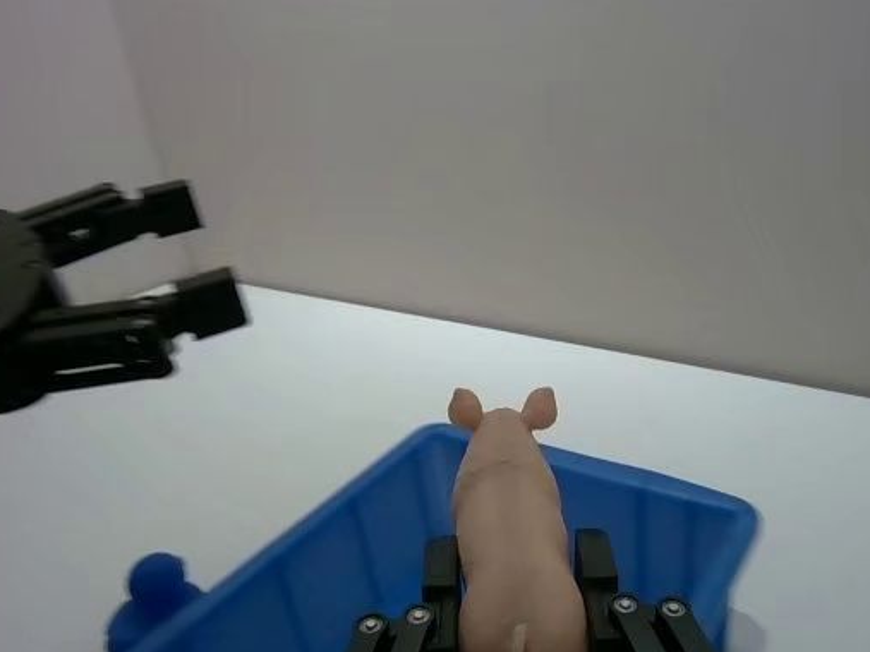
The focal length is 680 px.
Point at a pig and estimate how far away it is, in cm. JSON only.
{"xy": [505, 488], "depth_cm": 16.2}
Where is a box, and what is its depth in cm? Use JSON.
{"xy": [280, 591], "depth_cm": 29.2}
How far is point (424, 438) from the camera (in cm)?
35.8
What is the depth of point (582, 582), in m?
0.150
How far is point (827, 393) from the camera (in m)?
0.490
